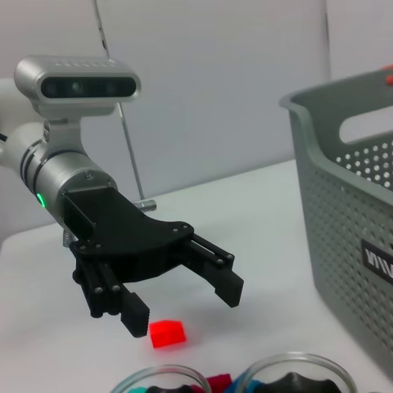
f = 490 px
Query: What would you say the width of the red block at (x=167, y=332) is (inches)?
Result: ~1in.
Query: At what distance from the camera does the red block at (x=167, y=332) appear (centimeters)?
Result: ~47cm.
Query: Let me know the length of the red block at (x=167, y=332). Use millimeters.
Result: ~33mm.
